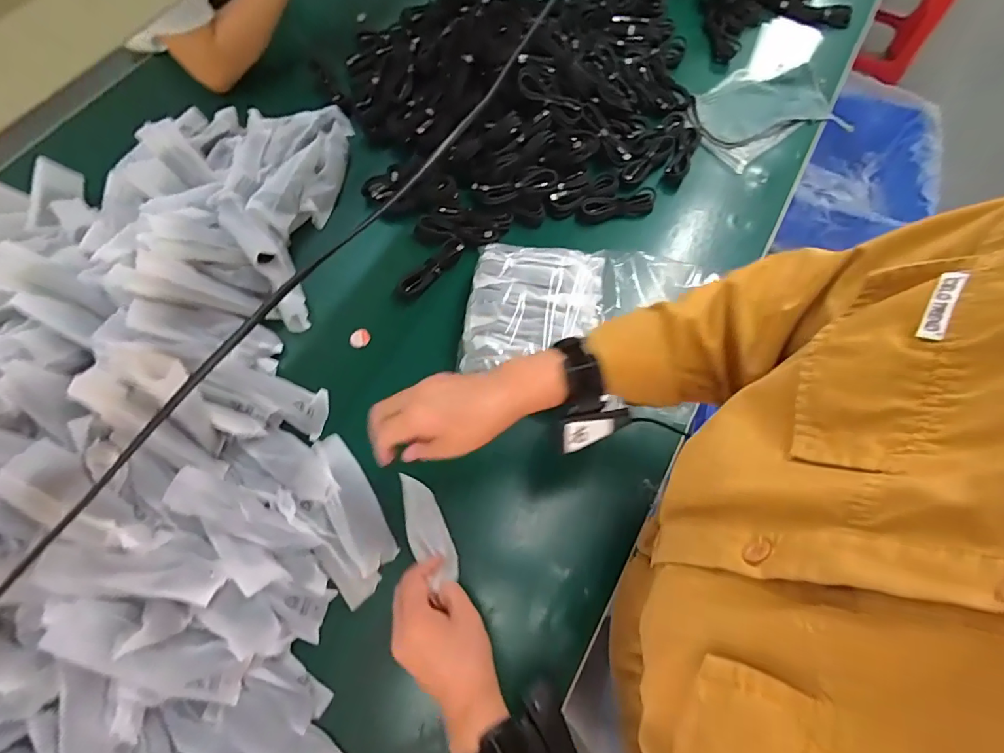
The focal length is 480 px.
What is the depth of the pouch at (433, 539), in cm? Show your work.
Endpoints: (401, 472), (445, 583)
Actual span: about 12.0 cm
Span in the image = sqrt((445 - 401)^2 + (583 - 472)^2) = 119 px
Depth = focal length * actual span / span in the image = 480 * 12.0 / 119 = 48.4 cm
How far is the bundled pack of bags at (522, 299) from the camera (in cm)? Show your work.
Endpoints: (465, 308), (601, 308)
Actual span: about 16.9 cm
Span in the image = 601 - 465 = 136 px
Depth = focal length * actual span / span in the image = 480 * 16.9 / 136 = 59.6 cm
